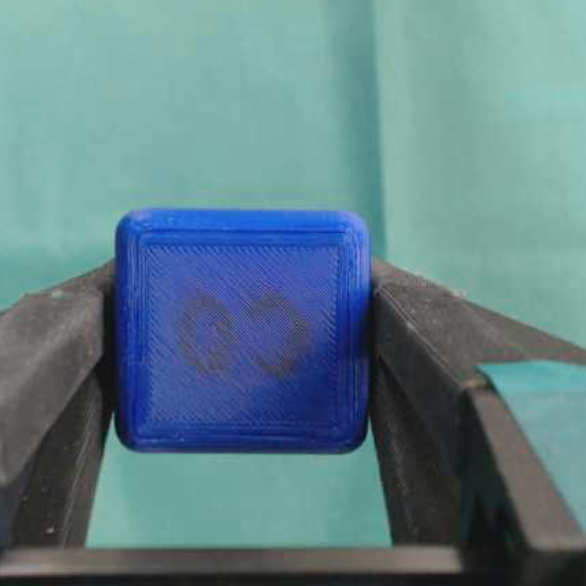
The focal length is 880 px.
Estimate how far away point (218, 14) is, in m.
0.462
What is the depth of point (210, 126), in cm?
44.9
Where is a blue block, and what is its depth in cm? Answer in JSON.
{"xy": [244, 304], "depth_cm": 13.9}
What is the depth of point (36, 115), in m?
0.450
